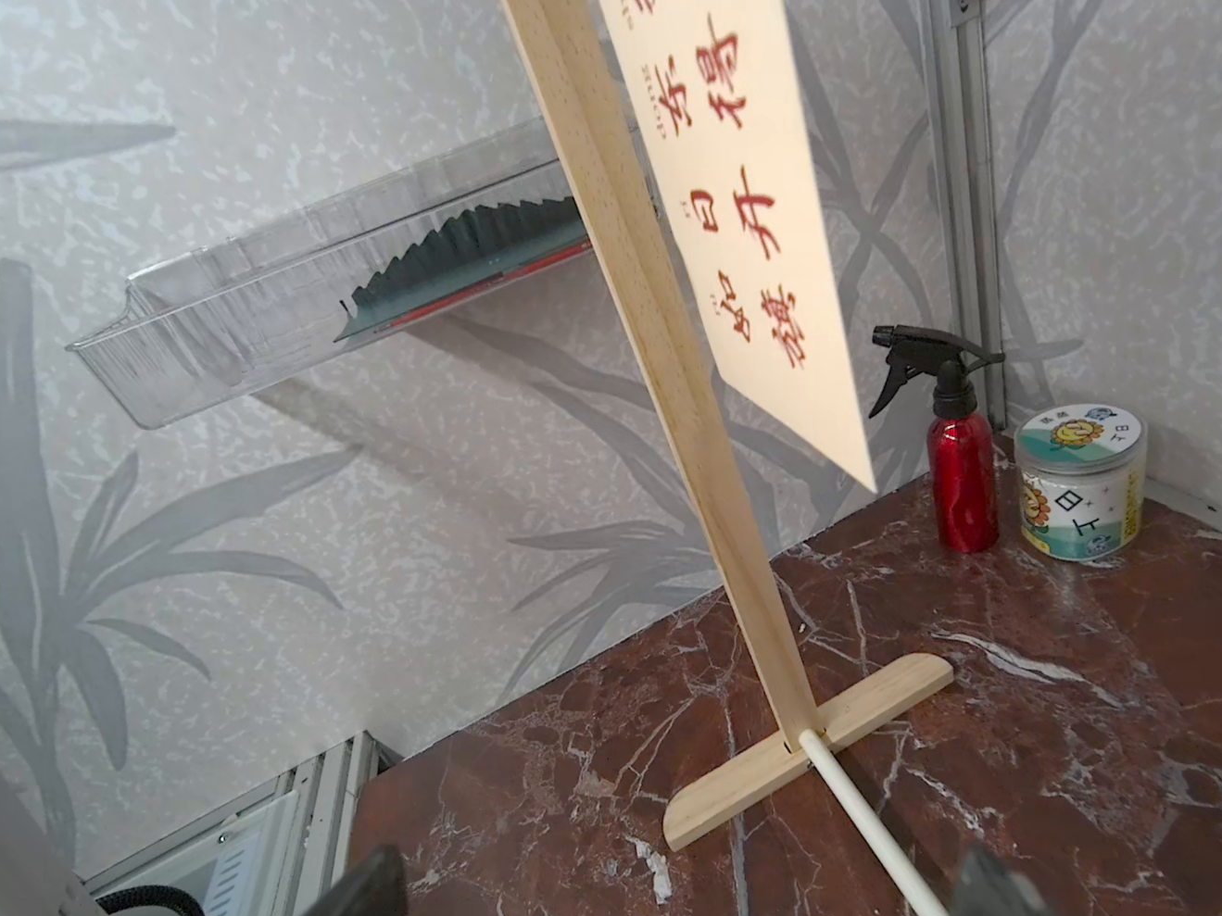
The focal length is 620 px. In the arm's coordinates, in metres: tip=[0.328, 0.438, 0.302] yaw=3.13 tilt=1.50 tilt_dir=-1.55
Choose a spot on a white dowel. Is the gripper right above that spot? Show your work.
White dowel: at (872, 833)
Spot straight below the gripper: below the picture
Gap right in the picture ≈ 0.027 m
Gap up in the picture ≈ 0.166 m
Picture right, in the arm's axes = (cos(yaw), sin(yaw)) = (cos(3.13), sin(3.13)) = (-1.000, 0.012)
Picture up, in the arm's axes = (-sin(yaw), cos(yaw)) = (-0.012, -1.000)
Move = gap right × picture right + gap up × picture up = 0.027 × (-1.000, 0.012) + 0.166 × (-0.012, -1.000) = (-0.029, -0.166) m
Target = tip + move = (0.328, 0.438) + (-0.029, -0.166) = (0.299, 0.272) m
Length of the move = √((-0.029)² + (-0.166)²) = 0.169 m
Lined up (within 0.02 m)? 0.169 ≥ 0.02, so no
